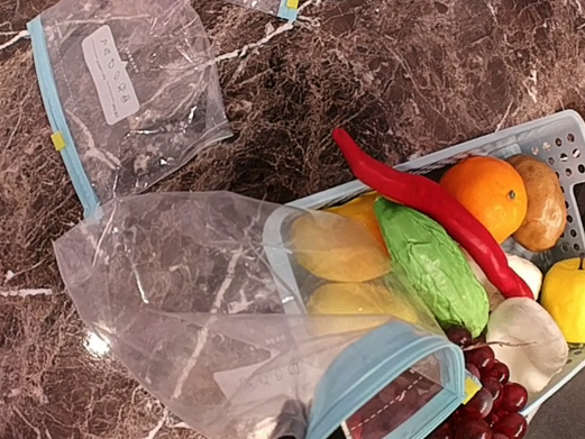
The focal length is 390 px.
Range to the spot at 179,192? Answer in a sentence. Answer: The spot at 179,192 sits about 11.0 inches away.
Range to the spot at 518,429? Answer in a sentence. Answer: The spot at 518,429 sits about 7.2 inches away.
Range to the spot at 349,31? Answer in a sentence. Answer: The spot at 349,31 sits about 12.5 inches away.
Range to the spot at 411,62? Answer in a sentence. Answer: The spot at 411,62 sits about 12.9 inches away.
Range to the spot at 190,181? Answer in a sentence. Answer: The spot at 190,181 sits about 11.1 inches away.
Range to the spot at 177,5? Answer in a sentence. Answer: The spot at 177,5 sits about 10.4 inches away.
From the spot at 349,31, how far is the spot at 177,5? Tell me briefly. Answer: roughly 6.0 inches
